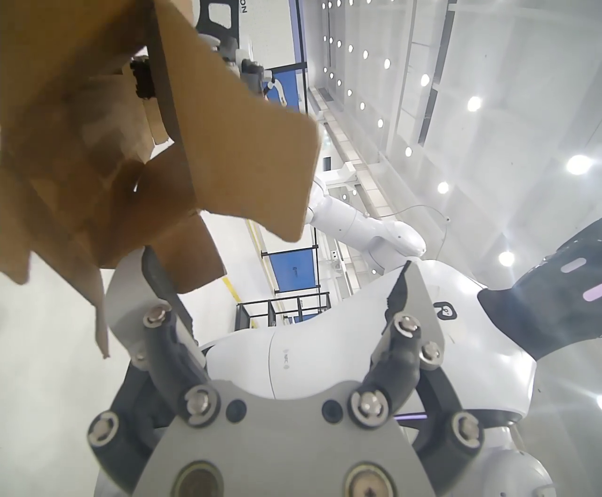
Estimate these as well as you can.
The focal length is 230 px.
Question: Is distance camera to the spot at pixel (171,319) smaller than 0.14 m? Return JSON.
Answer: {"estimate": true}

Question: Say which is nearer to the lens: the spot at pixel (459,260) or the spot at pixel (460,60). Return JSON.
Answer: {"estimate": "spot at pixel (460,60)"}

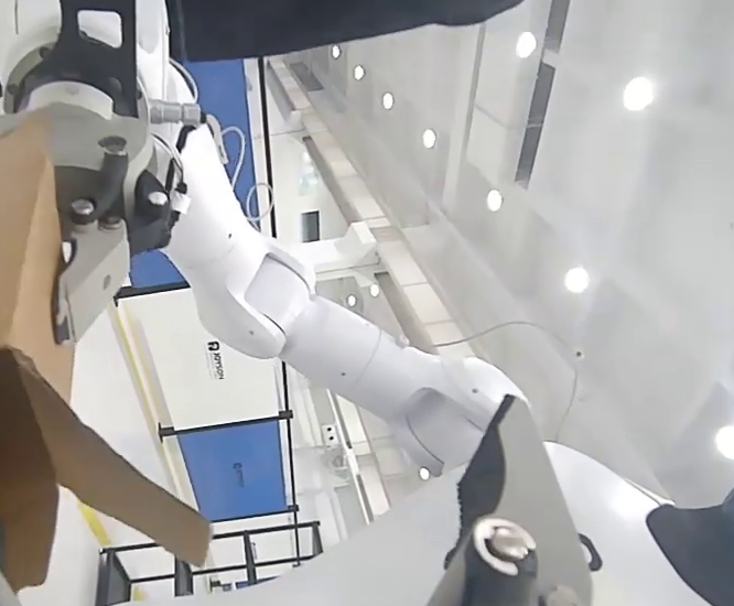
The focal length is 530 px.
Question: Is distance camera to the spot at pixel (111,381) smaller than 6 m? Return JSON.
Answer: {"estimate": true}

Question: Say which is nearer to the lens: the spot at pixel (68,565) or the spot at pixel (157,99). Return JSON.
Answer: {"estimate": "spot at pixel (157,99)"}

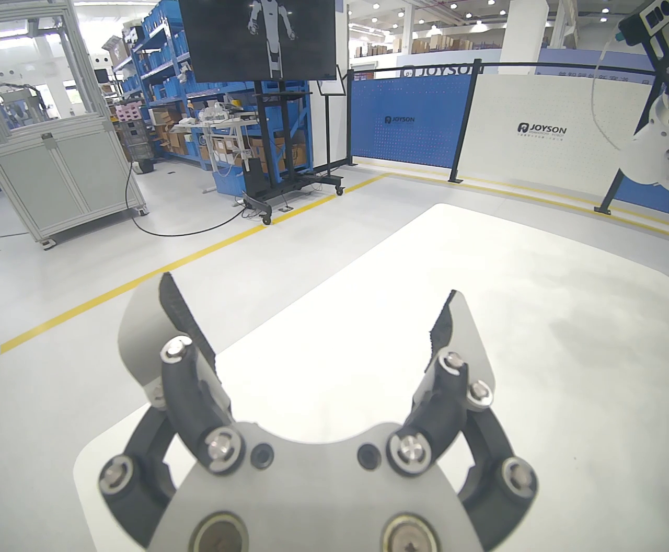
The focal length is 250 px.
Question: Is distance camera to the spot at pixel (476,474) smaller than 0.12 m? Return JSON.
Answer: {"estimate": true}

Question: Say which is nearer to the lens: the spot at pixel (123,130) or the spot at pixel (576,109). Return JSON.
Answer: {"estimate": "spot at pixel (576,109)"}

